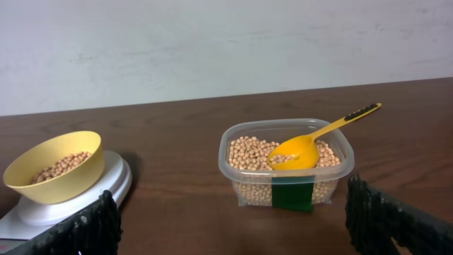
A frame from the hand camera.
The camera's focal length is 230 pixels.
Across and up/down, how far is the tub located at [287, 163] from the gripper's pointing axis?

7.5 cm right and 8.5 cm down.

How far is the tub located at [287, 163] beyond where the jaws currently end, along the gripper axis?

Approx. 16.3 cm.

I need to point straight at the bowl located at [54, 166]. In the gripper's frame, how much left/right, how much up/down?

25.8 cm left and 12.7 cm down.

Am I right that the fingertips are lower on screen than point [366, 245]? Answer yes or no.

No.

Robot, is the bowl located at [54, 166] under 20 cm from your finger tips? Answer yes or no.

No.

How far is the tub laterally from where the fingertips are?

7.5 cm right.

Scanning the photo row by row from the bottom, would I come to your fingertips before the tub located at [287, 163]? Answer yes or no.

Yes.

